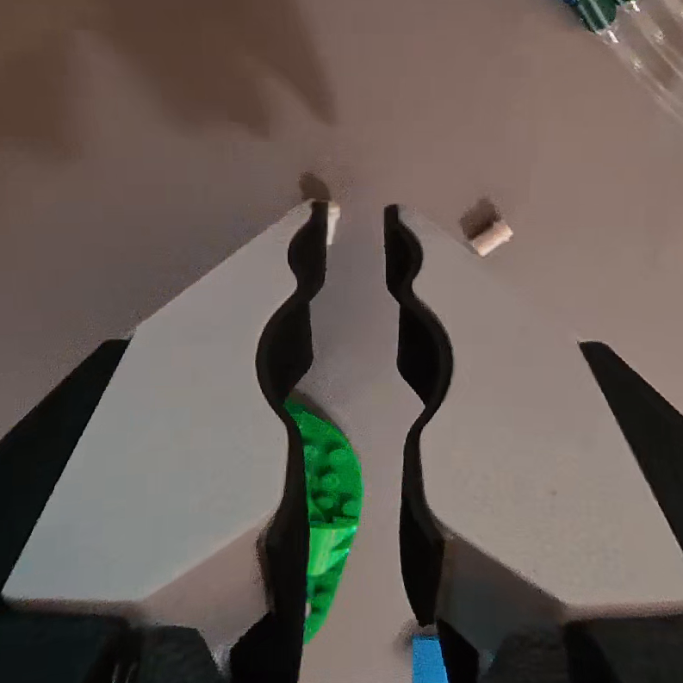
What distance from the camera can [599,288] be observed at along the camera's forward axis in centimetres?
18.5

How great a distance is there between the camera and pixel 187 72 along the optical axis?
5.84 inches

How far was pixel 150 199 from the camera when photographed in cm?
16.0

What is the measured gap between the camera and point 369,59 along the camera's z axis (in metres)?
0.15

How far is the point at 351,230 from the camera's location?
16.9cm

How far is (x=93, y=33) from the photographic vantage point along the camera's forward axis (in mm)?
143

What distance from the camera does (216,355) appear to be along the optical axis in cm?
9.5

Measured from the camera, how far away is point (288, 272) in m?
0.11
